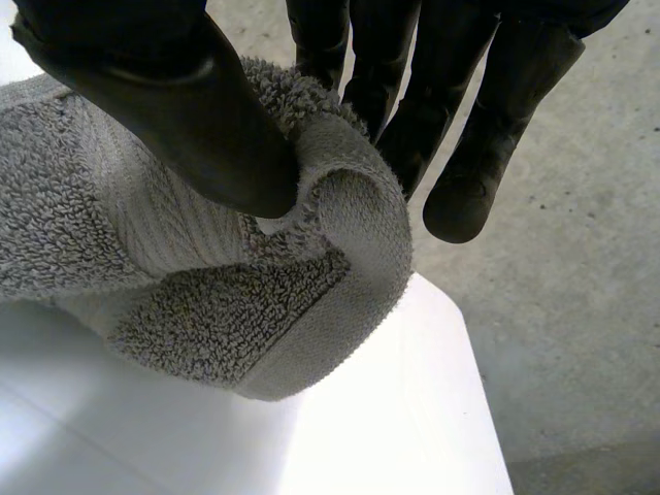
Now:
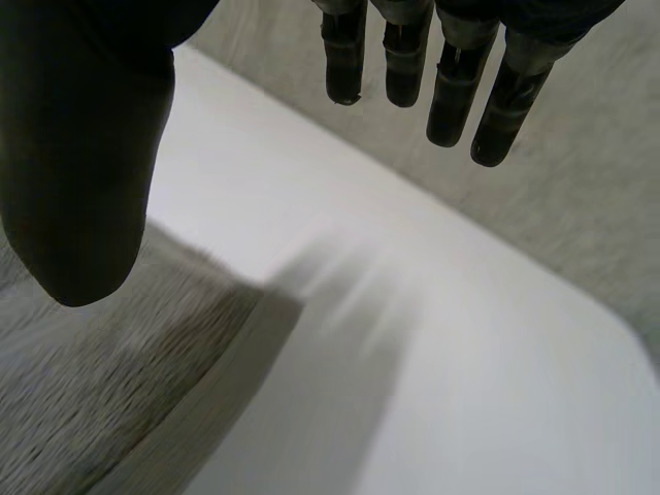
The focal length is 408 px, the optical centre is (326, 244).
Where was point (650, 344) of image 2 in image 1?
[471, 319]
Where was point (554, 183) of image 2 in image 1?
[412, 200]
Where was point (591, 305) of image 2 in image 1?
[434, 290]
